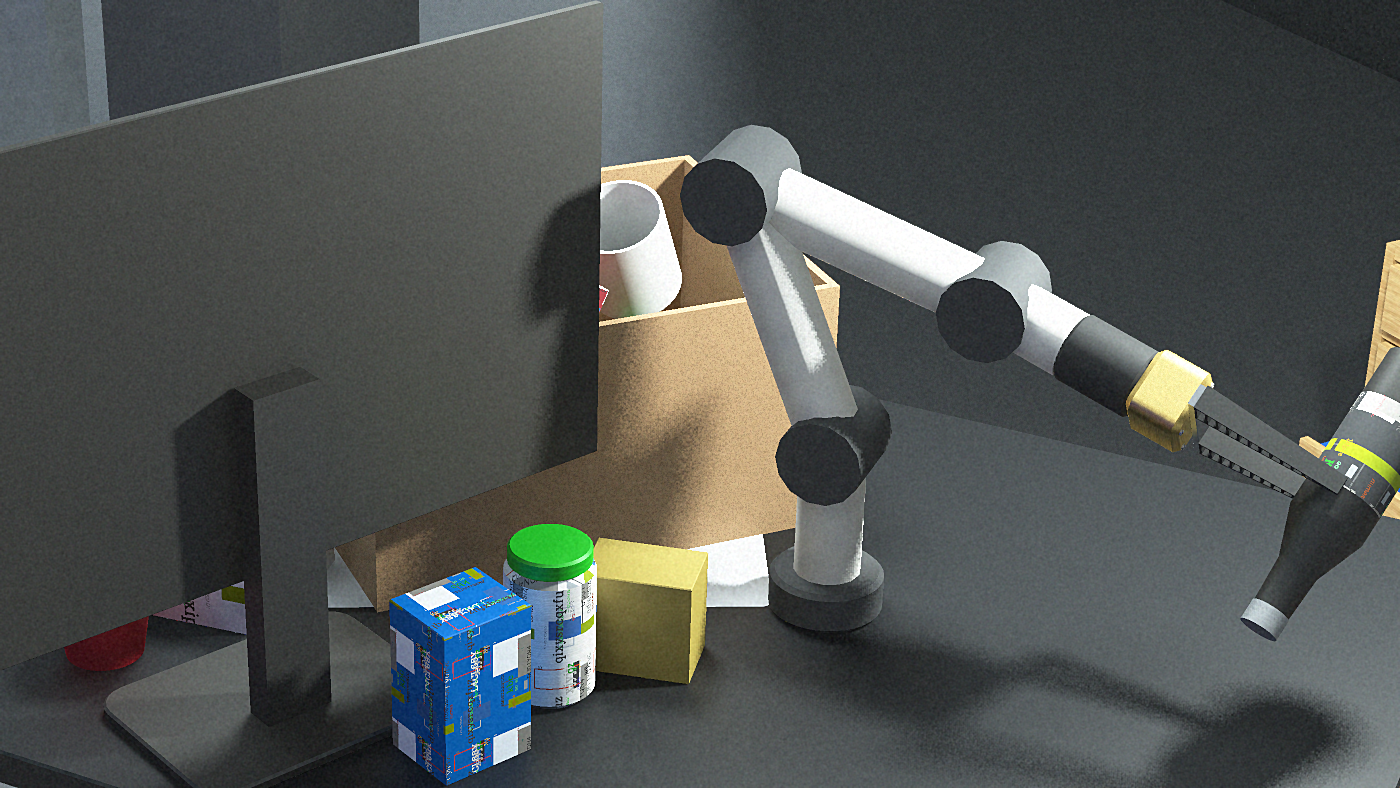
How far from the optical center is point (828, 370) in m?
2.157

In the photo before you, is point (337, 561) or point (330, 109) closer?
point (330, 109)

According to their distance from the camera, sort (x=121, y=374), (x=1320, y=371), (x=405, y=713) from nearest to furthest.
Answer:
(x=121, y=374) < (x=405, y=713) < (x=1320, y=371)

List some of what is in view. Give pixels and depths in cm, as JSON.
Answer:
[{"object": "jar", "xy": [557, 609], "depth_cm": 207.3}]

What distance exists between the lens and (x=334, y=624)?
2.199 metres

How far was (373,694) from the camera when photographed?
211.2 centimetres

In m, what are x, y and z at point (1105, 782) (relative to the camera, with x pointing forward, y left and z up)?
(2.054, -0.296, -0.284)

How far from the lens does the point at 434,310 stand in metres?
2.062

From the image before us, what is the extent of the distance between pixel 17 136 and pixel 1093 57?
2.068 m

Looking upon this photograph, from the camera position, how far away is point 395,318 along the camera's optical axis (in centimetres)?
204.0

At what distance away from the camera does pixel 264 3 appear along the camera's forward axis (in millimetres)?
3447

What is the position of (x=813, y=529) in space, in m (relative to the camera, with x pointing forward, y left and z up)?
(2.206, -0.089, -0.106)

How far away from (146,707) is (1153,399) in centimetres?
78.0

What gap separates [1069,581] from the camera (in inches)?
90.93

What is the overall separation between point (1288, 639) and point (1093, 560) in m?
0.183

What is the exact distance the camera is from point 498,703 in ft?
6.657

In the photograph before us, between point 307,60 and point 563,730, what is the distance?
1.631m

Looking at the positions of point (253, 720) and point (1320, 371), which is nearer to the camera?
point (253, 720)
